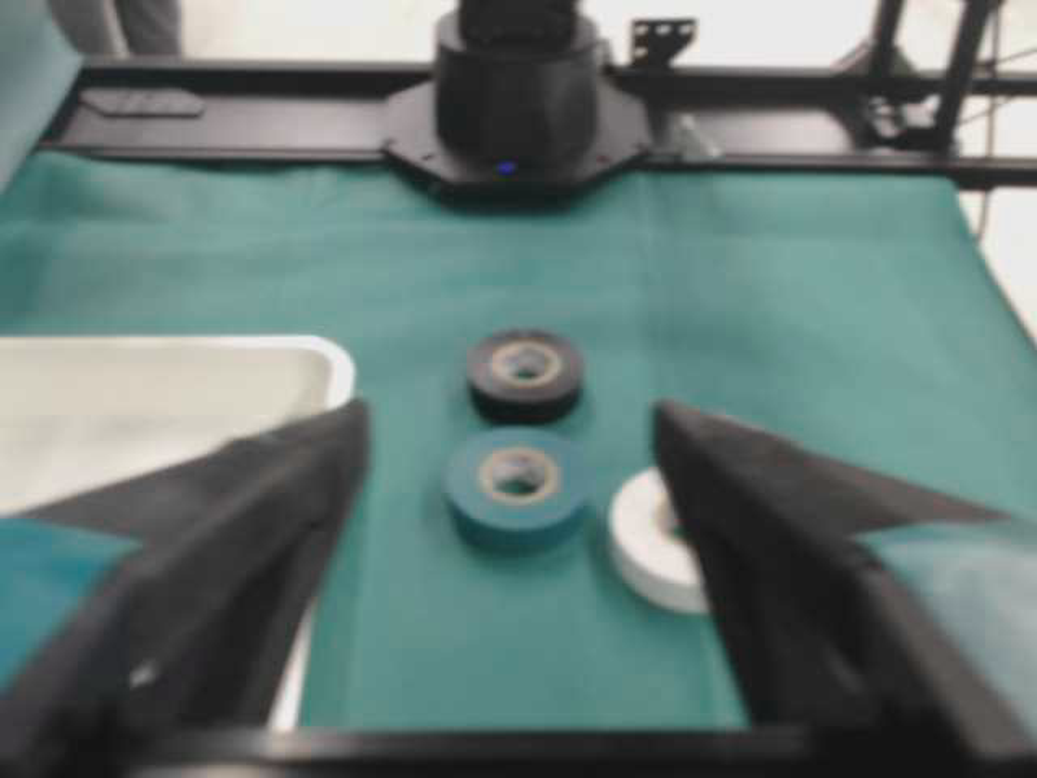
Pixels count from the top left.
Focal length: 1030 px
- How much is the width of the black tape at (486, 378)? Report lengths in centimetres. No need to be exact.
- 6 cm
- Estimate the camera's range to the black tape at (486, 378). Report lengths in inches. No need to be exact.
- 22 in
